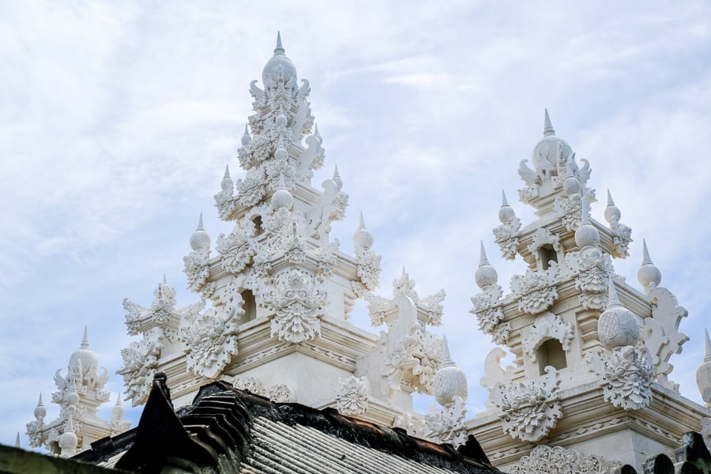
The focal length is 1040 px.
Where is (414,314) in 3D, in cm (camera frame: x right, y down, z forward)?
(157, 208, 2764)

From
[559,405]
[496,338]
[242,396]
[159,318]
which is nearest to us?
[242,396]

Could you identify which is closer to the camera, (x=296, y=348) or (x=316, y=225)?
(x=296, y=348)

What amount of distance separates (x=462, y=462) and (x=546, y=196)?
1453 centimetres

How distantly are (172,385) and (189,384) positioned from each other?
906mm

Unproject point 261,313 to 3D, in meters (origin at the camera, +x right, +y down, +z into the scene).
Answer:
(-2.60, 2.10, 28.55)

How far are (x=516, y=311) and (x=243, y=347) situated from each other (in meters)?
7.50

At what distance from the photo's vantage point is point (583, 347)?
23.4 m

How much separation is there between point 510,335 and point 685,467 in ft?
52.5

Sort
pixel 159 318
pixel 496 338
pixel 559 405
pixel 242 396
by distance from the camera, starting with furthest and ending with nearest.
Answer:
pixel 159 318, pixel 496 338, pixel 559 405, pixel 242 396

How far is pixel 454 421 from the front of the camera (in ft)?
70.6

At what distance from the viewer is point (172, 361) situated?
29.2 meters

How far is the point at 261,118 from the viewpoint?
3391 cm

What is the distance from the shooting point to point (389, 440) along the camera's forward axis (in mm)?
11445

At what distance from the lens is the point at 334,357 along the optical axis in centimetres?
2723

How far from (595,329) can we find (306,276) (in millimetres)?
8106

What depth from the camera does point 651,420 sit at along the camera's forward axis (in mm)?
20344

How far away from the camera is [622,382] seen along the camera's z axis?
19.6 m

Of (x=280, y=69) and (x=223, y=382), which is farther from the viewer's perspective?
(x=280, y=69)

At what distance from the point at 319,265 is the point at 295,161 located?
5572 mm

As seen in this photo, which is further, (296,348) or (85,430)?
(85,430)

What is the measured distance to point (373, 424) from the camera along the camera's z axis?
38.3ft

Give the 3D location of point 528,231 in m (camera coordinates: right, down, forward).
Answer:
(4.31, -0.15, 25.70)
